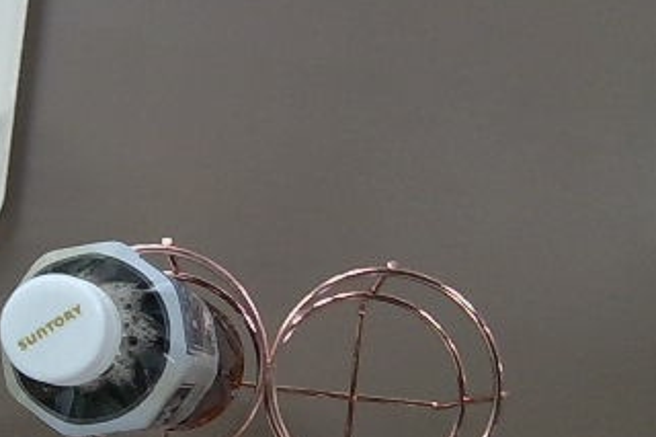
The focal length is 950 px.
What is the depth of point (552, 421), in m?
0.55
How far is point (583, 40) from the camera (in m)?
0.59
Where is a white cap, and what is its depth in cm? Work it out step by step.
Position in the image: (58, 321)
Endpoints: (0, 315), (118, 344)
Span in pixels = √((118 − 0)² + (344 − 315)²) = 122 px
Physical span ≈ 3.9 cm
Depth = focal length × physical span / span in pixels = 950 × 3.9 / 122 = 30.4 cm
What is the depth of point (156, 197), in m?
0.56
